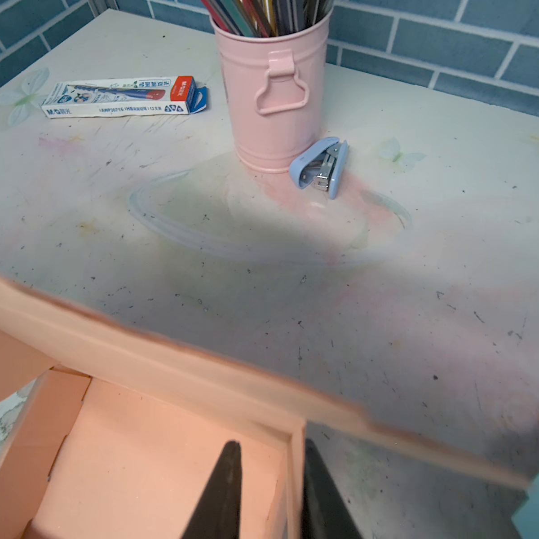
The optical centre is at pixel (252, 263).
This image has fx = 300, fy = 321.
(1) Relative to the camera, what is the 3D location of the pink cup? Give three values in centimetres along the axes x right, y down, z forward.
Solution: (0.7, -14.9, 22.6)
